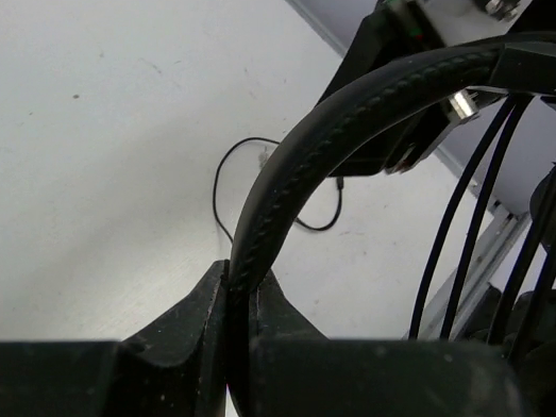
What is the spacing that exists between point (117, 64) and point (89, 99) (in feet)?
0.22

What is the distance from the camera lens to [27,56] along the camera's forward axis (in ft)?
1.62

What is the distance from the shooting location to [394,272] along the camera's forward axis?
1.806ft

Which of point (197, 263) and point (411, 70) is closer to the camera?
point (411, 70)

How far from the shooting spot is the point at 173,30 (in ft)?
1.93

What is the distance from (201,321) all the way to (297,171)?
4.3 cm

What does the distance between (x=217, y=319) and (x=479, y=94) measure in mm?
218

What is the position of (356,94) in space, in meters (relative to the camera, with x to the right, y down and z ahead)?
(0.019, -0.028, 0.105)

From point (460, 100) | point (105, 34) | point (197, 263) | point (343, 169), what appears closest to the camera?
point (460, 100)

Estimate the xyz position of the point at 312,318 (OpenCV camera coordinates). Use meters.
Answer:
(0.039, 0.128, 0.484)

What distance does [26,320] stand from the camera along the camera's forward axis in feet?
1.25

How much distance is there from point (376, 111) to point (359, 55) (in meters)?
0.14

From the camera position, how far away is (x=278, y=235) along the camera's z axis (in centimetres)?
10.9

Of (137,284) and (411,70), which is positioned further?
(137,284)

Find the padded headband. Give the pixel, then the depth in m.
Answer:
(352, 105), 0.104 m

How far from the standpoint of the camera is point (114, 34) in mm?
551

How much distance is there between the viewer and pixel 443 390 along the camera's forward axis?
3.0cm

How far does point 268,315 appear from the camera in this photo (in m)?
0.09
